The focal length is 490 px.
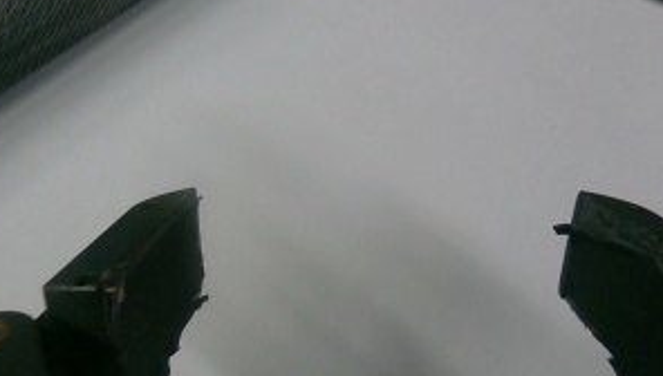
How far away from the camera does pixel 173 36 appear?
0.284 m

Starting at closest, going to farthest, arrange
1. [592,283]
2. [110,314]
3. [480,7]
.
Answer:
[110,314] → [592,283] → [480,7]

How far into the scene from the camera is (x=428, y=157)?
0.810 ft

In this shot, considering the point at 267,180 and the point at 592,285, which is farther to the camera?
the point at 267,180

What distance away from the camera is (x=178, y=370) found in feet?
0.616

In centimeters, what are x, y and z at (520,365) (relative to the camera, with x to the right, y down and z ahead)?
(7.6, 7.2, 19.4)

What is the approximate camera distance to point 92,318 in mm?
65

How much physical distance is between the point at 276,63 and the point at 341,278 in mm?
133

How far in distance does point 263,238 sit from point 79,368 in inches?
6.00

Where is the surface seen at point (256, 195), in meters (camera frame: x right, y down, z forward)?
(-0.035, 0.004, 0.231)

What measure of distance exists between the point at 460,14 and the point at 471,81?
0.189ft

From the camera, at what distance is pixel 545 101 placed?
0.271 m

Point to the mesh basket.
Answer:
[3, 39]

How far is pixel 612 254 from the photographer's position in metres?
0.083

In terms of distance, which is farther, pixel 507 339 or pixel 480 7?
pixel 480 7

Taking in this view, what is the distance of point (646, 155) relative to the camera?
0.254 metres

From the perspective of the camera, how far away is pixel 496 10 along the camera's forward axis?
0.311 meters

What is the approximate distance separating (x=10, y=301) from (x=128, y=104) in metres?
0.111
